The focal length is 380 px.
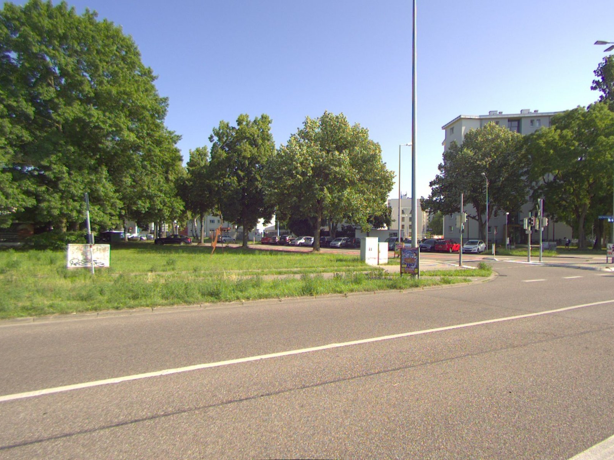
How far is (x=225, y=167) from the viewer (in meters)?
37.0

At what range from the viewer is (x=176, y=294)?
8658 millimetres

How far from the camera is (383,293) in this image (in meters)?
10.3

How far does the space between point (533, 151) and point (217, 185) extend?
37.4 meters

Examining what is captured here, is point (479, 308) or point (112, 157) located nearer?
point (479, 308)

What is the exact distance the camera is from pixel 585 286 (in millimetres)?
11906

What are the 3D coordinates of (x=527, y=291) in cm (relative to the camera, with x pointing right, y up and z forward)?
(613, -166, 1061)

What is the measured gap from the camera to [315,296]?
957 centimetres

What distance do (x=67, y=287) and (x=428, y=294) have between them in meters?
9.36

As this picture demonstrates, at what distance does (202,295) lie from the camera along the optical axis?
879 cm

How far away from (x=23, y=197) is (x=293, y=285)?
27667 mm

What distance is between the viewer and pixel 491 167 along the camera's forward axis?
169ft

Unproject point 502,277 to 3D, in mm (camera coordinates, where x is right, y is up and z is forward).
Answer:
(7560, -1771, 14670)

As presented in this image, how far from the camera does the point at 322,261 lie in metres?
21.1

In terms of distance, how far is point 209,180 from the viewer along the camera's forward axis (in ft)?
146

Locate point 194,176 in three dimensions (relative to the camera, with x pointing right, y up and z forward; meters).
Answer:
(-12.07, 5.48, 40.44)

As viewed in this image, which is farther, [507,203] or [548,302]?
[507,203]

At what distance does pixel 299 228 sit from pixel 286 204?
136 ft

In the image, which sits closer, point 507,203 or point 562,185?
point 562,185

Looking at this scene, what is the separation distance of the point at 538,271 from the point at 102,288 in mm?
17347

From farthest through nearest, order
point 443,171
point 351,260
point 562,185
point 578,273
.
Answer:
point 443,171 > point 562,185 > point 351,260 > point 578,273

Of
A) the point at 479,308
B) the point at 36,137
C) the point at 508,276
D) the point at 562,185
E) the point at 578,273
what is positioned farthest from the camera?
the point at 562,185

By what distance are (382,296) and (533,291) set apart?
4.49 m
